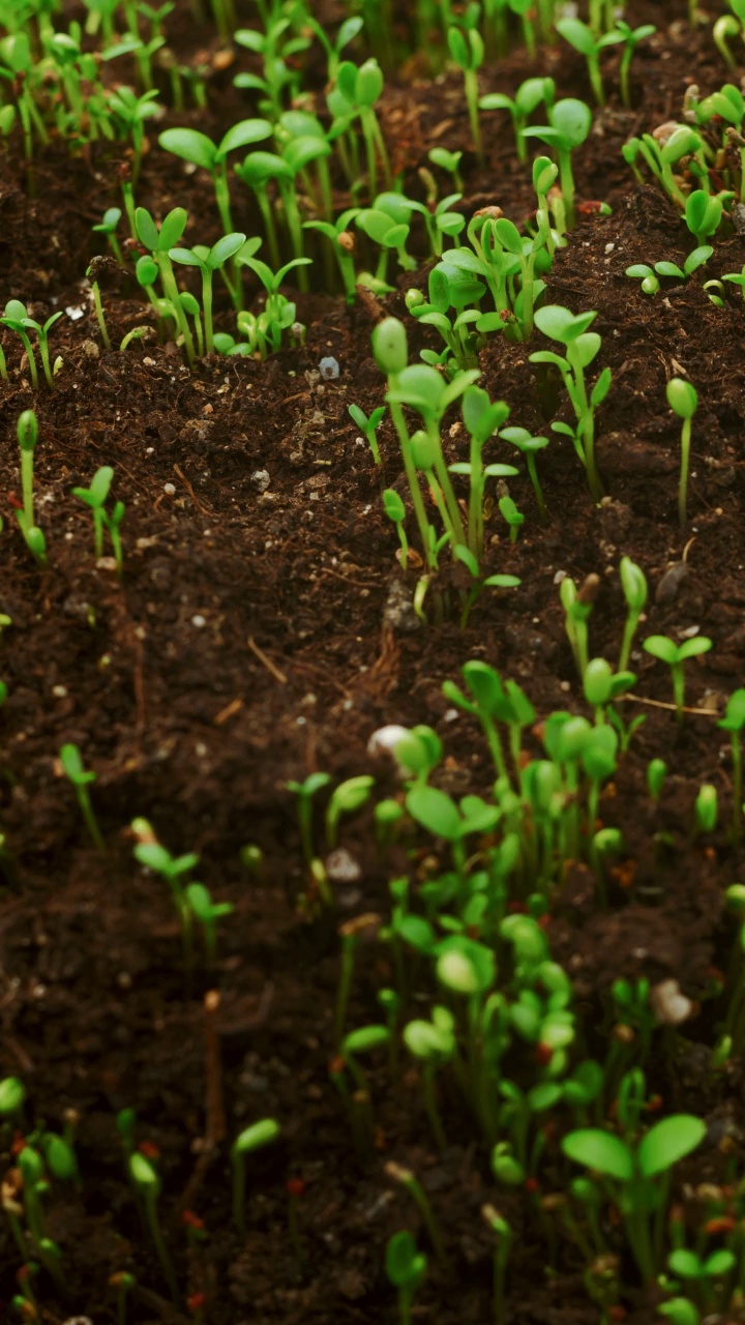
Operator: Please verify whether the lens is less than 49 cm from the clover sprout at <575, 379>. Format: JSON
Robot: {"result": true}
Operator: How far is pixel <187, 570> from where the picture was taken? Measure in cm. No need to be exact. Format: JSON
Robot: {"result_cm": 28}
Operator: Distance of pixel <117, 725> from the lens? Measure in cm. No need to be exact. Format: JSON
Robot: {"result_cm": 27}
Operator: What's the range from the camera to pixel <18, 796>? Measure in cm. No need to be exact. Format: JSON
Robot: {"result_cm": 26}
Operator: Could you estimate how far pixel <3, 926> is from the camera? Measure in cm. No need to be exact. Format: JSON
Robot: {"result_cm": 25}
